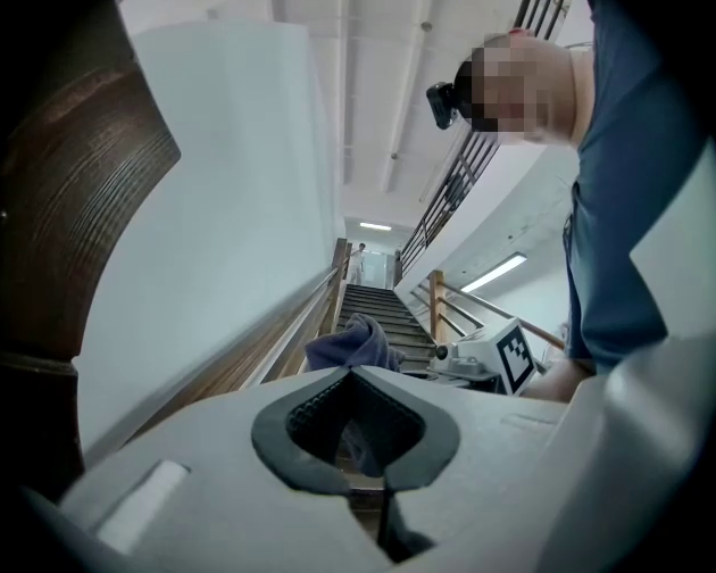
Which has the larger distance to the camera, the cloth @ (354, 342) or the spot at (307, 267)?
spot at (307, 267)

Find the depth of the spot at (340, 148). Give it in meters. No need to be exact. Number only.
3.94

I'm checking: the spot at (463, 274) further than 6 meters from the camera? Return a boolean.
False

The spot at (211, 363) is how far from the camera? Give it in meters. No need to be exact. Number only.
0.27

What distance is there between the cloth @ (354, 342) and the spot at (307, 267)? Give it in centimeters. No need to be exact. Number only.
97

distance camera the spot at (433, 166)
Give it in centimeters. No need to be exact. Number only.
398

